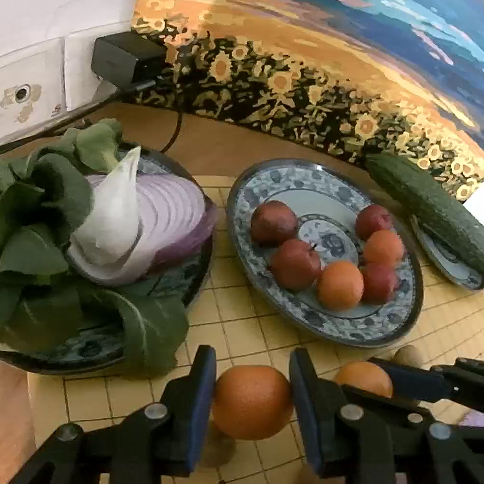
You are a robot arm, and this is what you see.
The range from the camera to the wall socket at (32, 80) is 16.3 centimeters.
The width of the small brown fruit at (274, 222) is 3.1 centimeters.
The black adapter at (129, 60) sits 18.8 centimeters from the camera.
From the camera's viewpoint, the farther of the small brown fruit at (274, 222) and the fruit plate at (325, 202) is the fruit plate.
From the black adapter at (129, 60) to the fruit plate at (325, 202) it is 22.1 centimeters.
